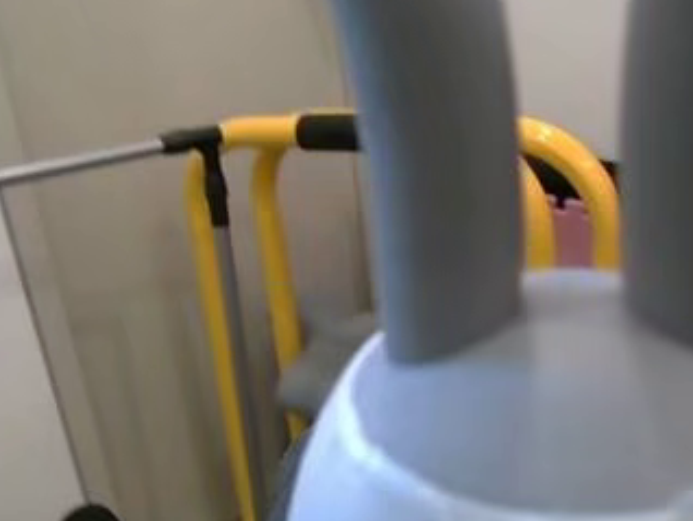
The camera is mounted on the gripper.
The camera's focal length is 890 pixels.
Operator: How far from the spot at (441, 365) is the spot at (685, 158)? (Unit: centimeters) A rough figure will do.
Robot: 2 centimetres.
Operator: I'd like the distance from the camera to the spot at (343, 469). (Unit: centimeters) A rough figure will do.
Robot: 6 centimetres.
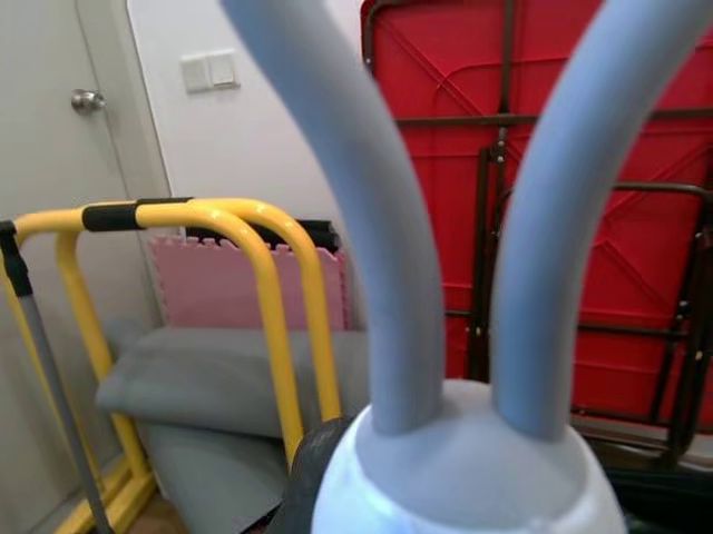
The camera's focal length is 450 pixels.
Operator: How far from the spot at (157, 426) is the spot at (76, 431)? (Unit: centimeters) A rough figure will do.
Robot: 20 centimetres.
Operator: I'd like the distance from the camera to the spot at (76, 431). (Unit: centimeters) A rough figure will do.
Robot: 78 centimetres.
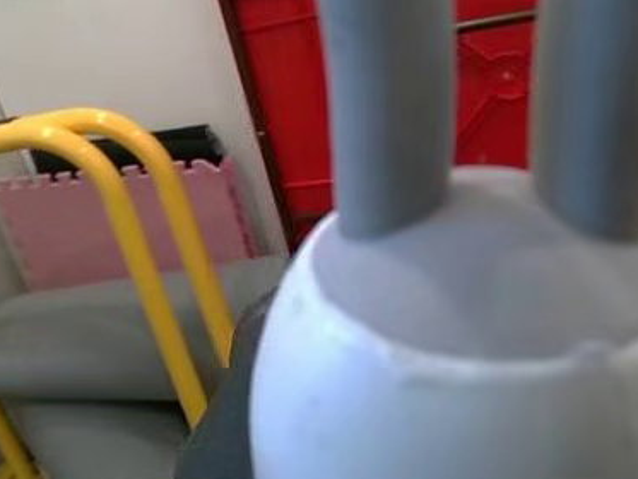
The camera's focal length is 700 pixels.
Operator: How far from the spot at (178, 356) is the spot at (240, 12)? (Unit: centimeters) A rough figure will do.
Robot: 56 centimetres.
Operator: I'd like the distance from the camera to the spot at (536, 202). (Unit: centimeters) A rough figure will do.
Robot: 7 centimetres.
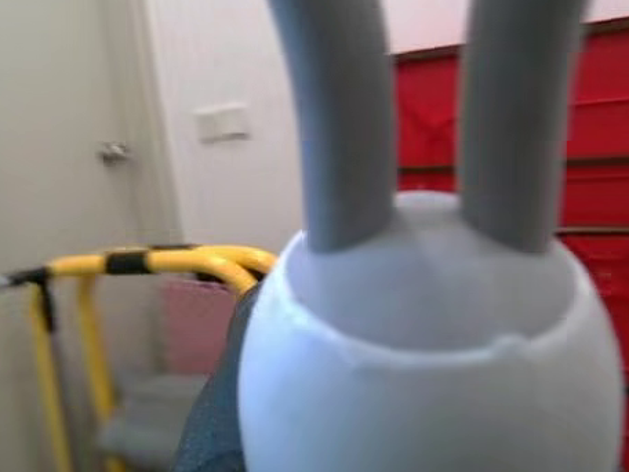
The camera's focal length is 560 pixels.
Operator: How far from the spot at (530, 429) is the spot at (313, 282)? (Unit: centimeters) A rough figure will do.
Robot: 3 centimetres.
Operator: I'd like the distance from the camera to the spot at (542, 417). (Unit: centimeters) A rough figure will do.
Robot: 6 centimetres.
